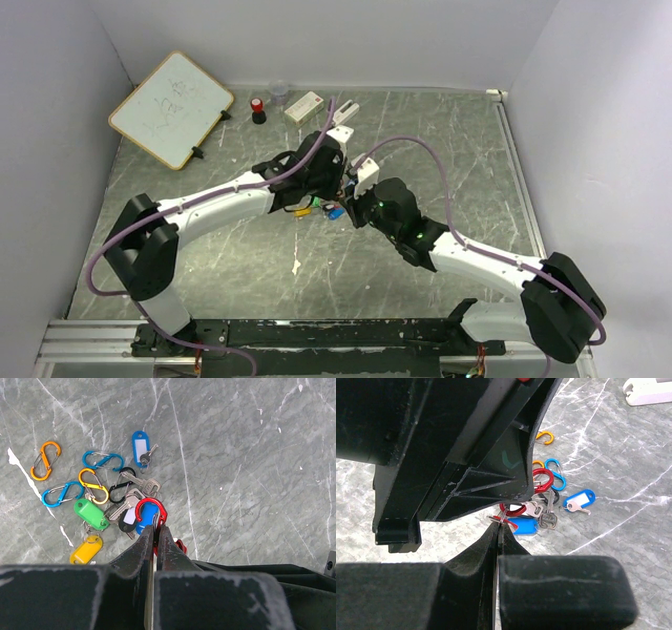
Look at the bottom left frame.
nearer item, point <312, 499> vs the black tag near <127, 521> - the black tag near <127, 521>
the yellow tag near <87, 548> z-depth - 26.2 cm
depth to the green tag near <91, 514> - 26.1 cm
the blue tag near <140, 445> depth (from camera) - 27.2 cm
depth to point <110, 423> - 26.8 cm
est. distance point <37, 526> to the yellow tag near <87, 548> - 6.7 cm
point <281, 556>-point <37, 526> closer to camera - point <37, 526>
